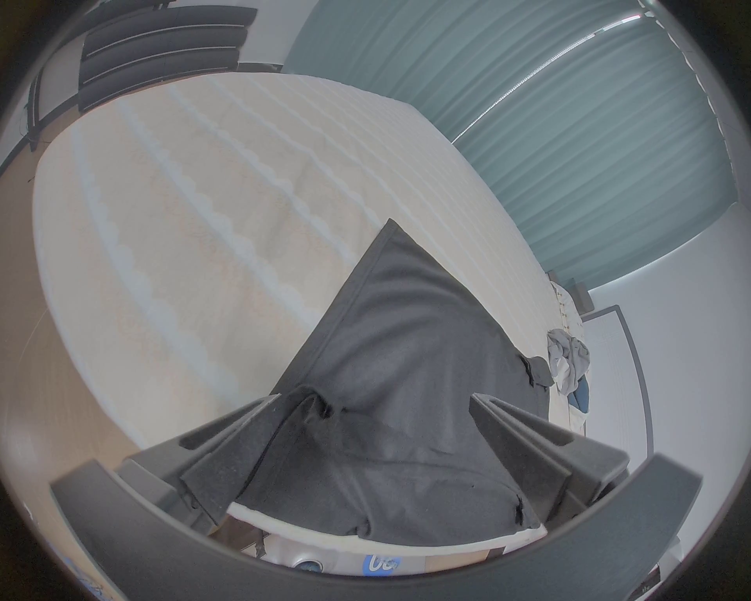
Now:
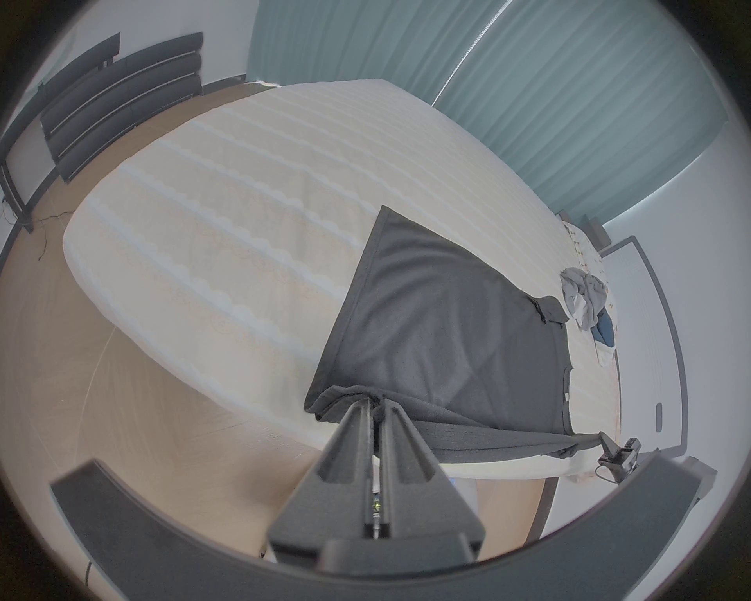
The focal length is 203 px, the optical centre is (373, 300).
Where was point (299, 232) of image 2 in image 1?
[276, 221]
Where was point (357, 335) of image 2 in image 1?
[322, 385]
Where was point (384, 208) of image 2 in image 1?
[391, 222]
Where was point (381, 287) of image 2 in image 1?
[368, 321]
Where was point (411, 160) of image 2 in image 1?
[427, 183]
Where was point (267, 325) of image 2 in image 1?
[191, 342]
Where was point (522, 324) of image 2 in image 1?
[513, 386]
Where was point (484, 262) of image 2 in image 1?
[485, 311]
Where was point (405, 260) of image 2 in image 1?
[404, 291]
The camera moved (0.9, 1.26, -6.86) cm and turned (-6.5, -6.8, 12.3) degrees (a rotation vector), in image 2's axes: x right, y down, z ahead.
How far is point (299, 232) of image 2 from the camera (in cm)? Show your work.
Same point in image 1: (276, 221)
Lens distortion: too large to triangulate
Depth ~ 23.7 cm
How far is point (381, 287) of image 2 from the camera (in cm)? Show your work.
Same point in image 1: (368, 321)
Lens distortion: small
Without the rotation = (368, 321) rotated by (6.5, 6.8, -12.3) degrees = (394, 296)
Parallax in x = 394 - 381 = 13 px
Pixels from centre = 394 - 373 = 21 px
Depth = (focal length * move right - pixels from centre * move ahead) / parallax = (203 * 0.9 - 21 * (-6.86)) / 13 = (182.7 - (-144.06)) / 13 = 326.76 / 13 = 25.1 cm
